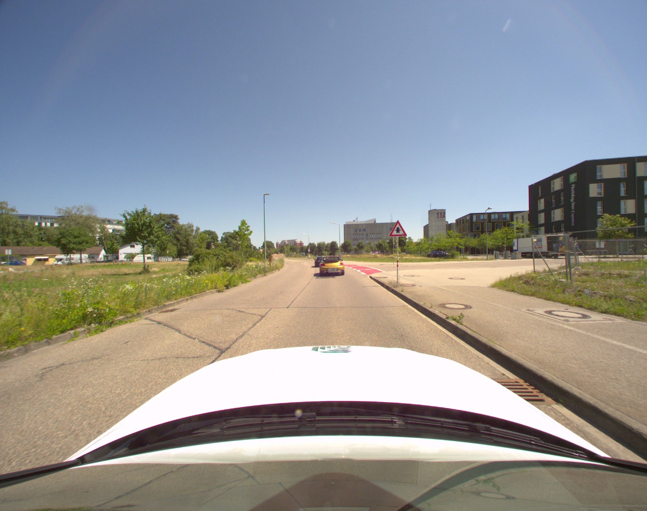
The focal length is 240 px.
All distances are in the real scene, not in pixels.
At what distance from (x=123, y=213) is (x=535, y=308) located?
23.7 meters

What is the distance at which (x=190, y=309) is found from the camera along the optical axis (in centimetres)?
725

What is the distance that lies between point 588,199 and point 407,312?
55.9 m

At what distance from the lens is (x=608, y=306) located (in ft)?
17.1

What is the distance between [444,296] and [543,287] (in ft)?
10.1

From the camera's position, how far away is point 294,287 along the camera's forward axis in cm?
1152

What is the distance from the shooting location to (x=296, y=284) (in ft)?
41.1

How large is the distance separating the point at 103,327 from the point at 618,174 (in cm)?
6550

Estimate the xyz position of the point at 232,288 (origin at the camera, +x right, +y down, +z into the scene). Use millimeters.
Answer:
(-4786, 1693, 12106)

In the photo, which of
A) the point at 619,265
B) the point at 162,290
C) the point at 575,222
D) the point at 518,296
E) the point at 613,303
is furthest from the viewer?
the point at 575,222

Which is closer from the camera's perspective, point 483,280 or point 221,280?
point 483,280

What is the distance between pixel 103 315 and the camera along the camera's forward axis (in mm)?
5790

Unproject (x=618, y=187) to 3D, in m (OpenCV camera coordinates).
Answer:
(48.40, -10.94, 40.38)

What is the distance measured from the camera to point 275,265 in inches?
1024

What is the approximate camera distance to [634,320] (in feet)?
14.7

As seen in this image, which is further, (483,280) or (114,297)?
(483,280)

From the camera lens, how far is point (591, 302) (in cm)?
551

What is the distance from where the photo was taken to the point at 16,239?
230ft

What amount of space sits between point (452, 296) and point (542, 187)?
210 feet

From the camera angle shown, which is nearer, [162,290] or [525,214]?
[162,290]

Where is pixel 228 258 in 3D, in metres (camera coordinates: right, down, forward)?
(-8.56, 0.37, 20.78)

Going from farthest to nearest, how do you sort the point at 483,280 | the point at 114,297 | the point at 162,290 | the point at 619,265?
the point at 619,265
the point at 483,280
the point at 162,290
the point at 114,297

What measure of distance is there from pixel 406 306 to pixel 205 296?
774 cm
